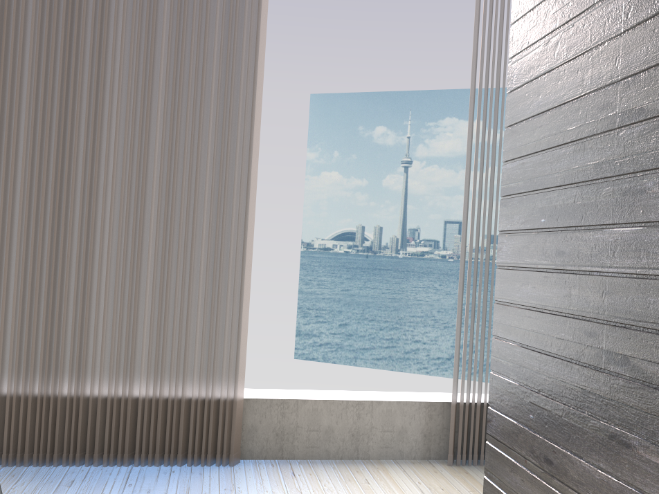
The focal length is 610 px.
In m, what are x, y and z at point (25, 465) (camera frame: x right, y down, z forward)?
(-1.17, 0.84, 2.36)

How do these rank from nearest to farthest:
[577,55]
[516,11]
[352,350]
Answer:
[577,55] → [516,11] → [352,350]

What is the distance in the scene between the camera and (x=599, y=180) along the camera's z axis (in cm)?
168

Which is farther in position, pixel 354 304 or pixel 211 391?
pixel 354 304

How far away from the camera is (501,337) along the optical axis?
2175 millimetres

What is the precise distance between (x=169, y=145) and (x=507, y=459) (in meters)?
1.72

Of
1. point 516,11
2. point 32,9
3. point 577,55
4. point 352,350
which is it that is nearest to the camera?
point 577,55

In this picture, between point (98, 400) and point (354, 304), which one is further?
point (354, 304)

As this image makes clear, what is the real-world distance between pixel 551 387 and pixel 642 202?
2.08ft

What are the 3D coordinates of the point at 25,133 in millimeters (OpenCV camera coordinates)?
(-1175, -440, 2366)

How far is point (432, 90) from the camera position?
31.8m

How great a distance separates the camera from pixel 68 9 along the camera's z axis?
2410mm

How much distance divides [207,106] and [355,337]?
101 ft

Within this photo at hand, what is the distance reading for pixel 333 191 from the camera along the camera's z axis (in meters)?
33.4

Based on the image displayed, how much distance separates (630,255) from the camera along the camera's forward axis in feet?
5.00

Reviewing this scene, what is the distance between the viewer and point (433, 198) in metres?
31.6

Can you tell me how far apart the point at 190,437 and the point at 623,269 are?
5.75ft

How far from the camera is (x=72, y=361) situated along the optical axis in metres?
2.40

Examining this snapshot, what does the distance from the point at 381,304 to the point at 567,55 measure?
3072 centimetres

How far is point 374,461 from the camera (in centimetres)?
269

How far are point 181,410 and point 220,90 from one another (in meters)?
1.31

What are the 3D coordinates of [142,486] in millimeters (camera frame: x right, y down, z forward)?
(-687, 880, 2242)

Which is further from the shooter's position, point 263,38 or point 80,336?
point 263,38
